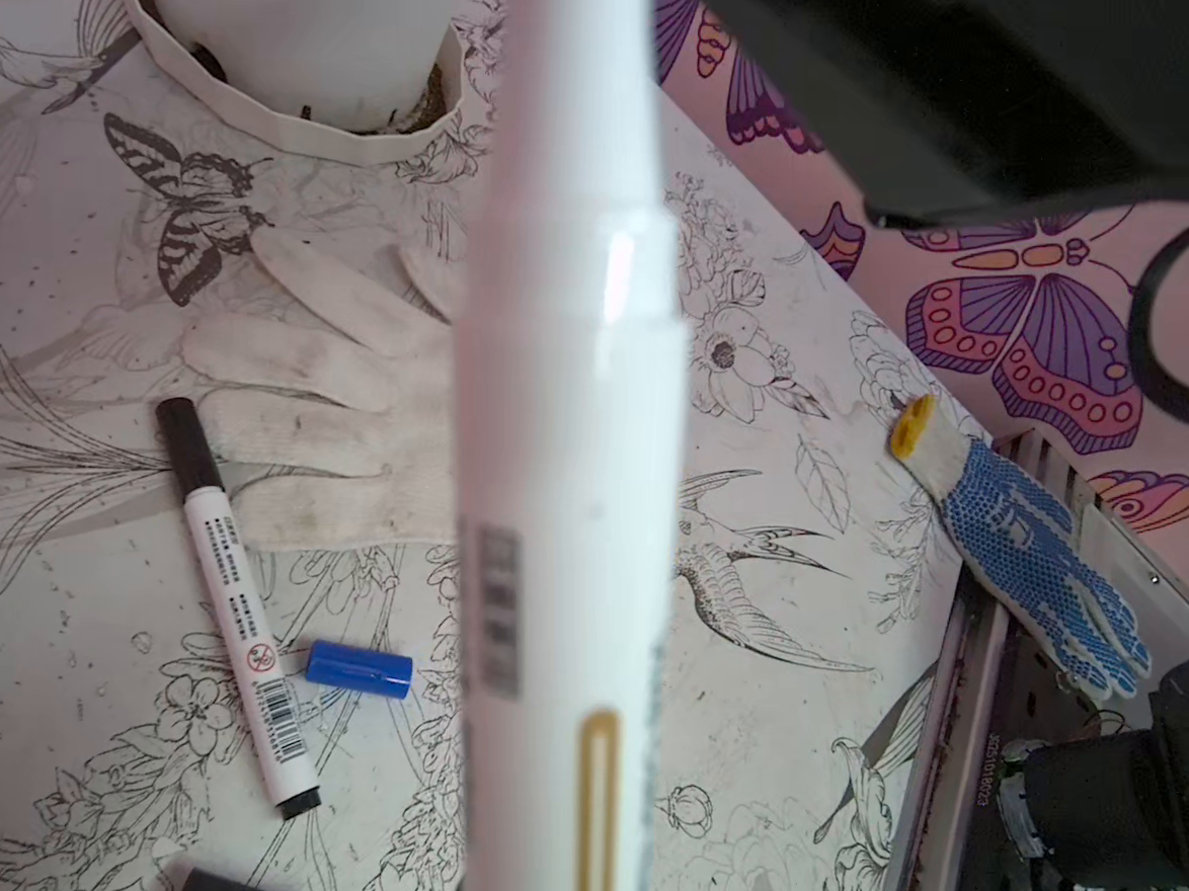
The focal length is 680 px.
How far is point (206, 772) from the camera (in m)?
0.208
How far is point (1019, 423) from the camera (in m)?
0.547
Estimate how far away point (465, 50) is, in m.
0.413
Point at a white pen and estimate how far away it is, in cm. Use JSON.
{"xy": [288, 761], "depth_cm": 20.6}
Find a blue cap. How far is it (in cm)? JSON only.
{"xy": [354, 669], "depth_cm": 22.9}
